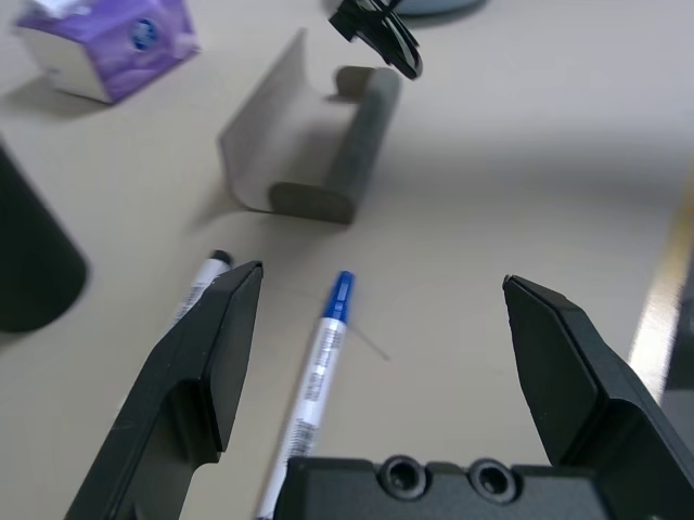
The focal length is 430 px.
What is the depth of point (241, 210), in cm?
29.4
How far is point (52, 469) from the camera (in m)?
0.192
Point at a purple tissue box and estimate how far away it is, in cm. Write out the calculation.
Location: (100, 53)
Edges: (39, 63), (194, 34)
Size in pixels = sqrt((194 - 39)^2 + (63 - 34)^2) = 158 px
Physical size: about 14.5 cm
Distance = focal length * physical size / size in pixels = 430 * 14.5 / 158 = 39.5 cm
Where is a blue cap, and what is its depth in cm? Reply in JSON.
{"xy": [338, 302], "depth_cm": 22.8}
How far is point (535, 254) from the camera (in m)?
0.253
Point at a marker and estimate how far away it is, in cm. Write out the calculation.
Location: (329, 338)
Edges: (297, 394), (325, 402)
Size in pixels = sqrt((325 - 297)^2 + (402 - 394)^2) = 29 px
Physical size: about 1.3 cm
Distance = focal length * physical size / size in pixels = 430 * 1.3 / 29 = 19.3 cm
